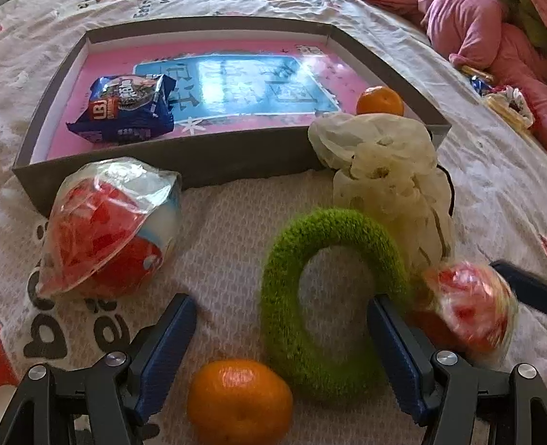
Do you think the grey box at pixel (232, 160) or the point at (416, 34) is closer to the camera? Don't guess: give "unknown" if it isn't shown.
grey box at pixel (232, 160)
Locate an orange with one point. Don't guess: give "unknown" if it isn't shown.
(240, 407)
